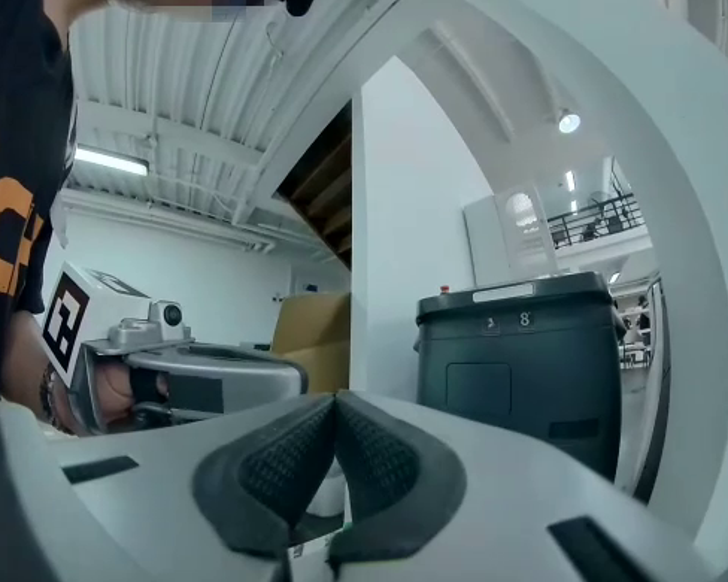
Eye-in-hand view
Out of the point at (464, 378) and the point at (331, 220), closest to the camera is the point at (464, 378).
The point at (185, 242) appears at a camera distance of 2.72 meters.
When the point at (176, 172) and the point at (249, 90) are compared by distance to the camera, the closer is the point at (249, 90).
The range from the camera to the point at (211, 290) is 2.88 meters.
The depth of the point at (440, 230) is 1.20 meters.
